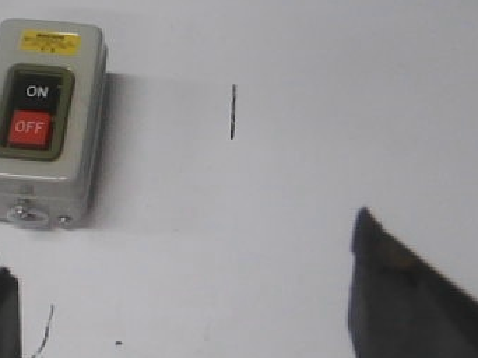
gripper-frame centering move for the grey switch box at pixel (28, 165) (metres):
left by 0.068, down by 0.067
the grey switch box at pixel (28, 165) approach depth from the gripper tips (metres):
0.186
